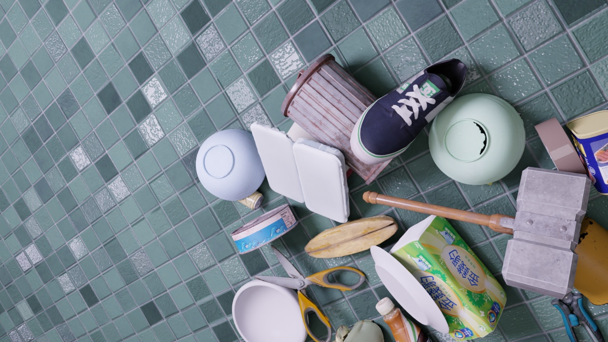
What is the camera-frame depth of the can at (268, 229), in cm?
86.5
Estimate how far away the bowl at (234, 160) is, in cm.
87.4
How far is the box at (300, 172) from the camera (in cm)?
79.2
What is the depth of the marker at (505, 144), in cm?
71.2
